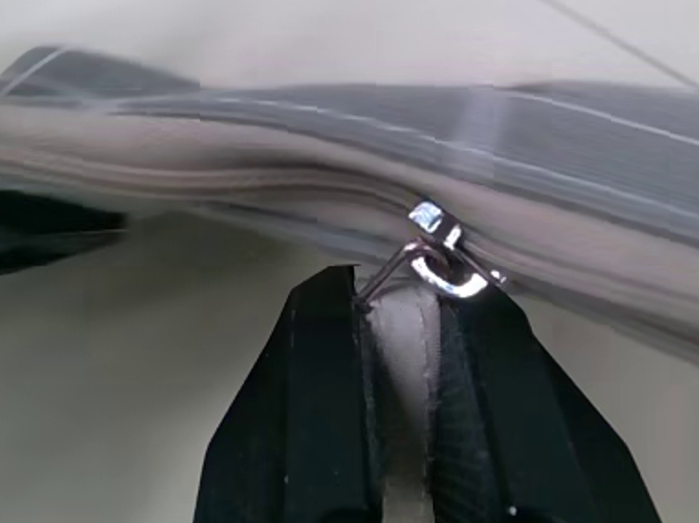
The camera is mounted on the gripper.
In the actual world, the surface at (138,112) is how far from the surface at (122,186) (inches)? Format: JSON
Answer:
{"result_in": 0.3}
Can you tell how far the surface at (122,186) is from the camera (inches)? Format: JSON
Answer:
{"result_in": 3.2}
distance from camera to the surface at (138,112) (inches)? Format: JSON
Answer:
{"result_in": 3.2}
The surface at (415,468) is how far from the camera (inches)? Format: JSON
Answer:
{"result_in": 3.0}
how far between the surface at (123,188) and the surface at (483,384)
(in inches) Format: JSON
Answer:
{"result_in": 1.8}
The surface at (437,344) and the surface at (415,468): distance (inches)? Format: JSON
Answer:
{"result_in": 0.5}
